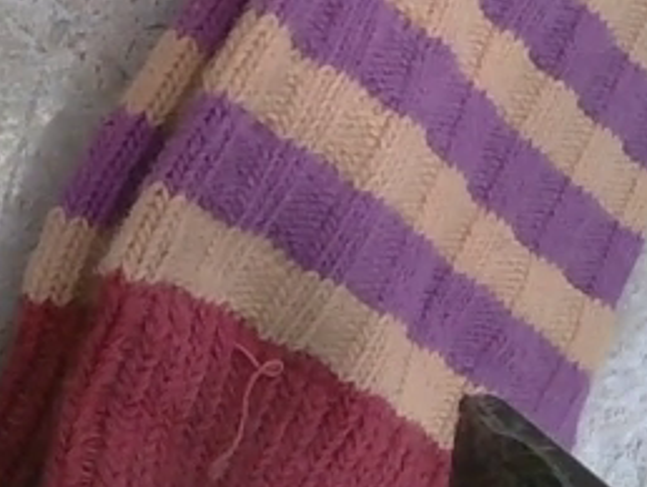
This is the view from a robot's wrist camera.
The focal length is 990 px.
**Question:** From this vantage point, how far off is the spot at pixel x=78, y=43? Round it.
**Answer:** 4 inches.

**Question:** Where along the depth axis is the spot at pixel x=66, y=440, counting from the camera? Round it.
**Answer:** 4 inches.

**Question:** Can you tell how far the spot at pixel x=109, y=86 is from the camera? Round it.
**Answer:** 4 inches.

